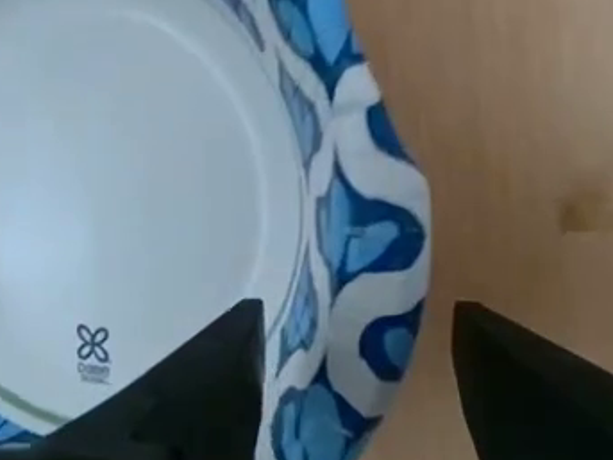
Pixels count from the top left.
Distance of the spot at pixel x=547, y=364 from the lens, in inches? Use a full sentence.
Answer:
In camera coordinates, the spot at pixel x=547, y=364 has a depth of 3.0 in.
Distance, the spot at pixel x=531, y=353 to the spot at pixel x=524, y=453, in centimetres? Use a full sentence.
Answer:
As the crow flies, the spot at pixel x=531, y=353 to the spot at pixel x=524, y=453 is 1.4 cm.
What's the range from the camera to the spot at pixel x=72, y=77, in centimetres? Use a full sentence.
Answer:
The z-distance from the camera to the spot at pixel x=72, y=77 is 15.4 cm.
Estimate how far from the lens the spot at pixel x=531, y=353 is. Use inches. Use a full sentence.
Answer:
The range from the camera to the spot at pixel x=531, y=353 is 3.2 in.
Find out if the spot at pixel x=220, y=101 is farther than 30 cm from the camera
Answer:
no
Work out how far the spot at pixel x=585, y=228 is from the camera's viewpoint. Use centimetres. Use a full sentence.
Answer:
The camera is separated from the spot at pixel x=585, y=228 by 12.9 cm.
